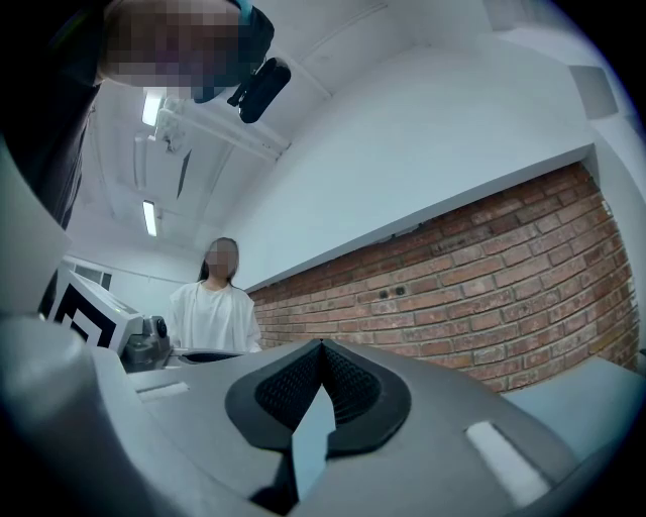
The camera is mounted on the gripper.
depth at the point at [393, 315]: 0.5 m
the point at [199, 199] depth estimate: 2.2 m
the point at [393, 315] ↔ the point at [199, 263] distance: 4.9 m
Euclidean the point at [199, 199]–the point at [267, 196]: 2.0 m
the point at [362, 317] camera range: 0.6 m
